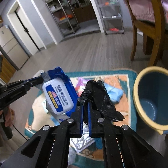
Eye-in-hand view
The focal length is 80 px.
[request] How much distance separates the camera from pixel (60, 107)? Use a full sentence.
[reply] Pixel (60, 107) sits 19.9 cm from the camera.
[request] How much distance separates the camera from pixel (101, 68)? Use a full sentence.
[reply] Pixel (101, 68) sits 71.4 cm from the camera.
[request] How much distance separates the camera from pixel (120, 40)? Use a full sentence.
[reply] Pixel (120, 40) sits 92.3 cm from the camera.
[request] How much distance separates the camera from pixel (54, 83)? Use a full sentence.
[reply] Pixel (54, 83) sits 20.0 cm from the camera.
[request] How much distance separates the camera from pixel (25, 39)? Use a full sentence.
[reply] Pixel (25, 39) sits 180.7 cm from the camera.
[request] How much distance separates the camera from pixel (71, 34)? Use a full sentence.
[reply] Pixel (71, 34) sits 189.0 cm from the camera.
